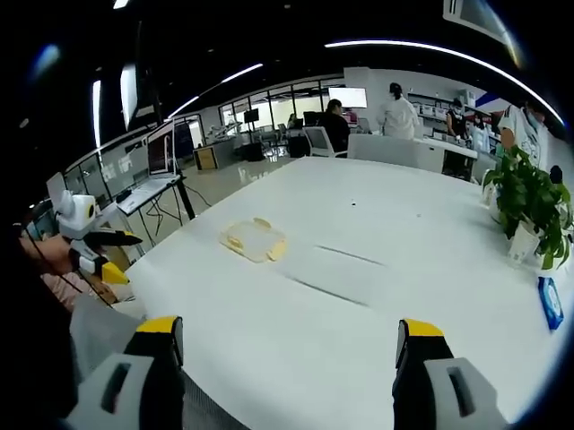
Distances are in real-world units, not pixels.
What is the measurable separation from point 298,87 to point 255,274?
6329mm

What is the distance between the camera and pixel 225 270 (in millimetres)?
393

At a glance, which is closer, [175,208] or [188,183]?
[175,208]

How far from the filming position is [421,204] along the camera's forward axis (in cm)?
50.6

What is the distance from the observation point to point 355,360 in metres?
0.199

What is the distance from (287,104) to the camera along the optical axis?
16.796 ft

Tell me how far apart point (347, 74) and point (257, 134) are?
10.707 ft

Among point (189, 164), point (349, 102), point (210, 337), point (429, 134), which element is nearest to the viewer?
point (210, 337)

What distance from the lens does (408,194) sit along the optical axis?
571 mm

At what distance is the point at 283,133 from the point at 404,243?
5.566m

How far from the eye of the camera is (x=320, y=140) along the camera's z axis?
2075 millimetres

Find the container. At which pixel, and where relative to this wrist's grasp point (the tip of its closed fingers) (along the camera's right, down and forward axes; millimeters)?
(255, 239), offset (-96, -29, 343)

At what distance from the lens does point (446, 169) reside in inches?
80.53

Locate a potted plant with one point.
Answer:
(529, 202)

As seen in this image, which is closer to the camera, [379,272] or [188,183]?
[379,272]

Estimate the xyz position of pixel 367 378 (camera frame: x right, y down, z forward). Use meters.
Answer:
(0.102, 0.194, 0.172)

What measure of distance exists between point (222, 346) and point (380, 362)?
0.234 metres

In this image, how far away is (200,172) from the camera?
5.058m

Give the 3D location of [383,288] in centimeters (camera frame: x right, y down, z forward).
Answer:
(16.6, 10.5, 29.1)
